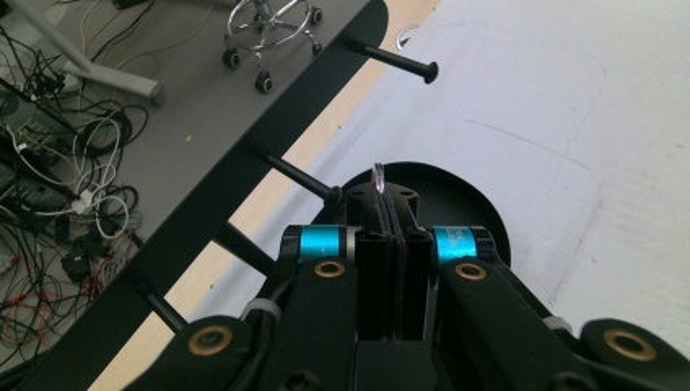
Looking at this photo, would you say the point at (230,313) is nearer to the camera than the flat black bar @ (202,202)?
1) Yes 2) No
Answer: 2)
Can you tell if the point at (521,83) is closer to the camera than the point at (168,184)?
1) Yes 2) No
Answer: 1)
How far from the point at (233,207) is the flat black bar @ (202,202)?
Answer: 1.5 cm
